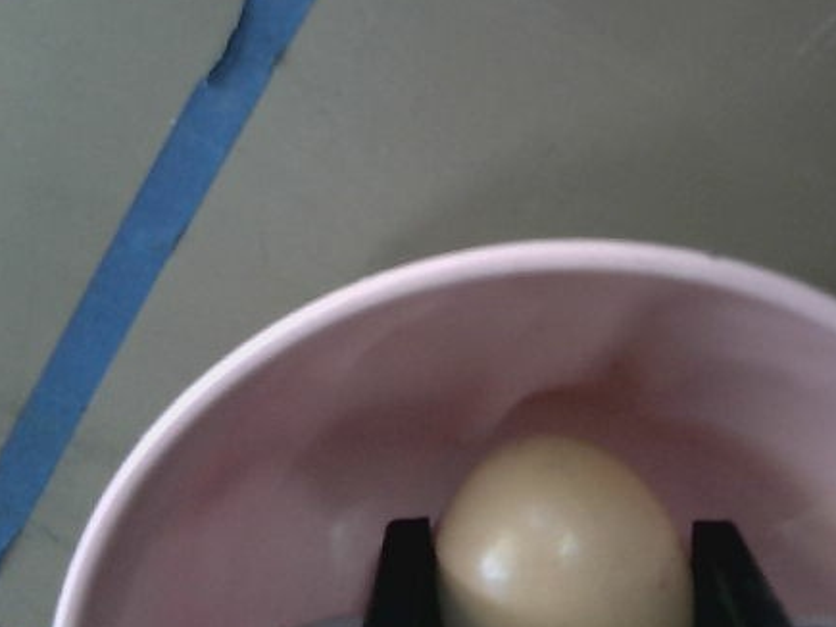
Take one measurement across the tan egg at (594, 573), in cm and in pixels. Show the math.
Physical size ≈ 3.9 cm
Edges: (439, 577), (691, 572)
Apparent size = √((691 − 439)² + (577 − 572)²) = 252 px
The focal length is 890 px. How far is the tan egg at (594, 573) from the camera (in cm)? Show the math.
Distance from the camera = focal length × physical size ÷ apparent size = 890 × 3.9 ÷ 252 = 13.8 cm
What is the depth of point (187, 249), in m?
0.157
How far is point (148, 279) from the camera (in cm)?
15.8
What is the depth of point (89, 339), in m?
0.161
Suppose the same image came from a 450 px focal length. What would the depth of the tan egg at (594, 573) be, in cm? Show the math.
Distance from the camera = focal length × physical size ÷ apparent size = 450 × 3.9 ÷ 252 = 7.0 cm
